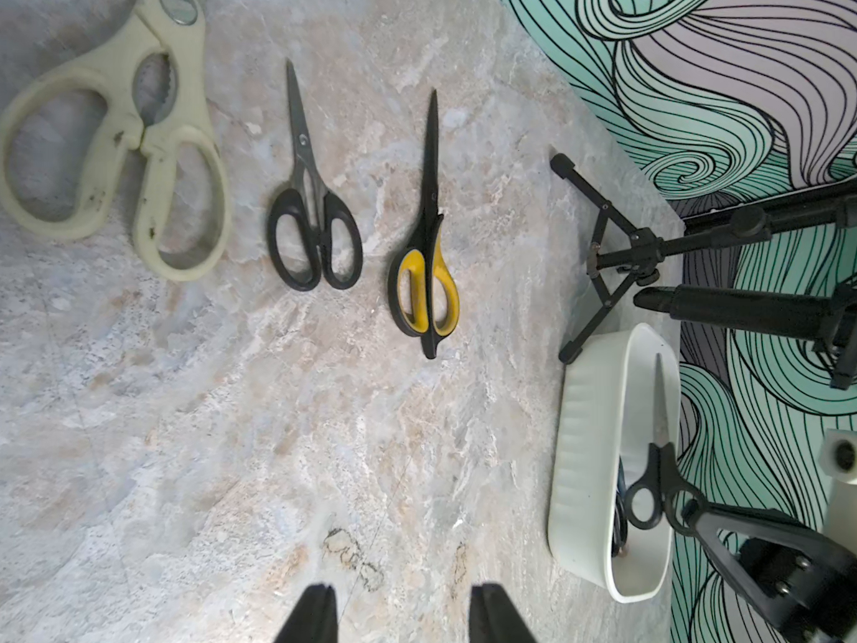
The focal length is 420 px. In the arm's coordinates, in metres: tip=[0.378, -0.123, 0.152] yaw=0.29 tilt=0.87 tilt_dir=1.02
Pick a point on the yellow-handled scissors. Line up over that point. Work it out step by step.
Yellow-handled scissors: pixel (164, 27)
Going straight down, the gripper lands at: (208, 495)
Error right in the picture ≈ -0.030 m
Error up in the picture ≈ 0.195 m
Picture right, in the arm's axes = (cos(yaw), sin(yaw)) = (cos(0.29), sin(0.29)) = (0.958, 0.286)
Picture up, in the arm's axes = (-sin(yaw), cos(yaw)) = (-0.286, 0.958)
Move = error right · picture right + error up · picture up = -0.030 · (0.958, 0.286) + 0.195 · (-0.286, 0.958) = (-0.085, 0.178) m
Target = tip + move = (0.378, -0.123) + (-0.085, 0.178) = (0.293, 0.055) m
Distance to move = √((-0.085)² + 0.178²) = 0.197 m
Already lined up (within 0.02 m)? 0.197 ≥ 0.02, so no
